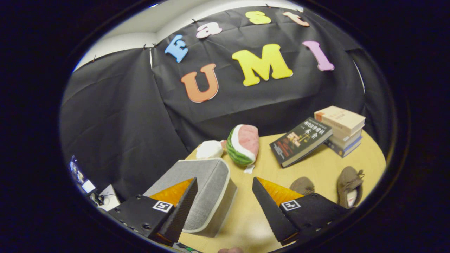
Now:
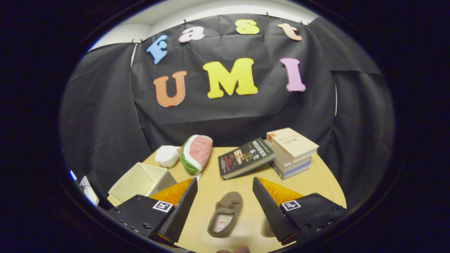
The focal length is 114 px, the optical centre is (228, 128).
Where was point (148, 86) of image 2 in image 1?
[175, 85]
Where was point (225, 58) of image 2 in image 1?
[252, 46]
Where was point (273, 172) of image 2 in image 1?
[331, 151]
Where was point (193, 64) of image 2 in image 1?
[220, 55]
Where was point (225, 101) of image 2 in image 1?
[262, 88]
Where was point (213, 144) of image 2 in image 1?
[259, 134]
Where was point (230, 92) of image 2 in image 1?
[266, 78]
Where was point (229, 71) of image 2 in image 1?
[259, 57]
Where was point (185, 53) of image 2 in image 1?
[208, 47]
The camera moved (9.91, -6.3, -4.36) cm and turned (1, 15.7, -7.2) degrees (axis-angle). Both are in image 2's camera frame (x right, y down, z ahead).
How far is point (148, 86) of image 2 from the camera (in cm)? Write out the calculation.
In image 1: (175, 85)
Lens distortion: too large to triangulate
Estimated depth ~ 77.4 cm
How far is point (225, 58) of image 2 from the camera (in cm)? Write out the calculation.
In image 1: (252, 46)
Lens distortion: too large to triangulate
Estimated depth ~ 66.1 cm
